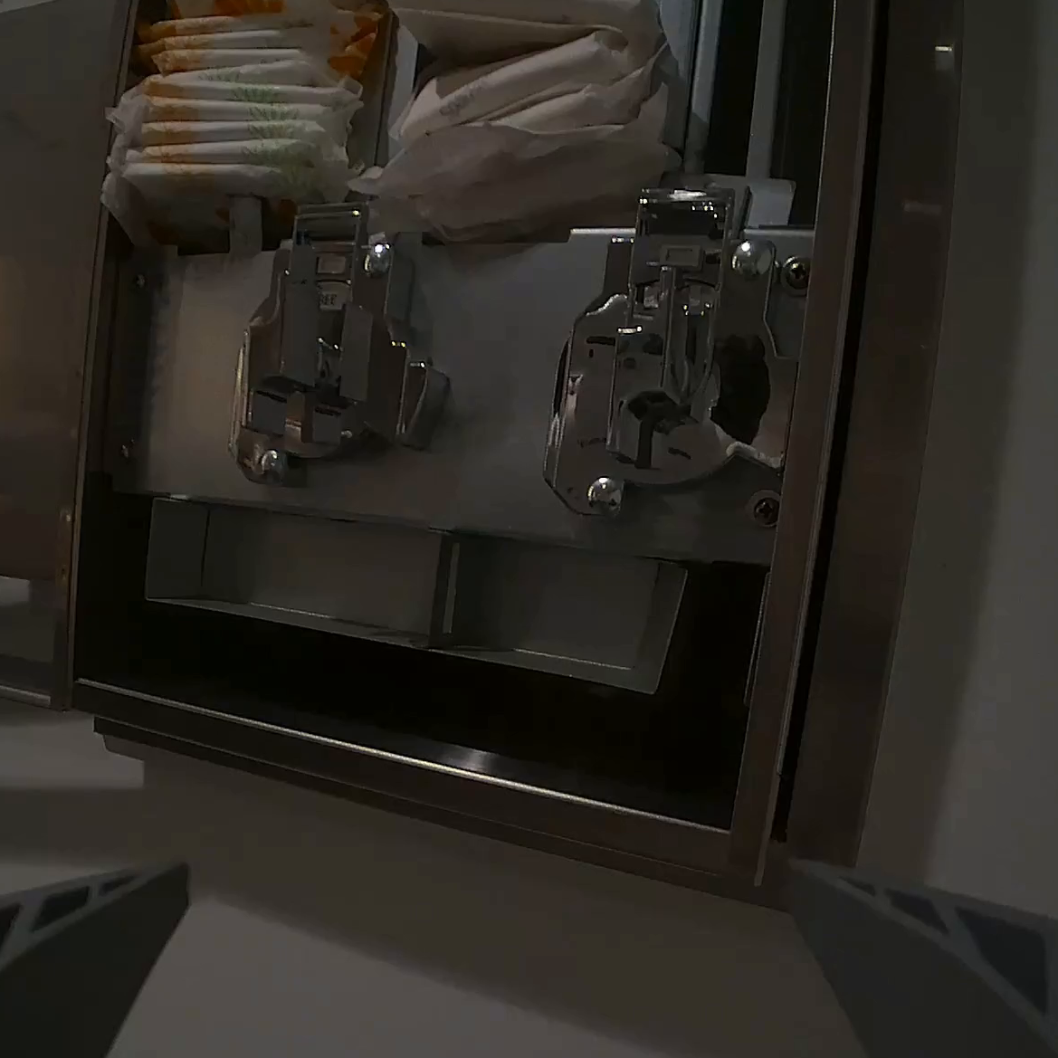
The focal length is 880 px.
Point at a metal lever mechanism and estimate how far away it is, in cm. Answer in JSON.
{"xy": [330, 366], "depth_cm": 30.0}
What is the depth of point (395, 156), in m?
0.30
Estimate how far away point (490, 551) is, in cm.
30.0
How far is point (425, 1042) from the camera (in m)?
0.37
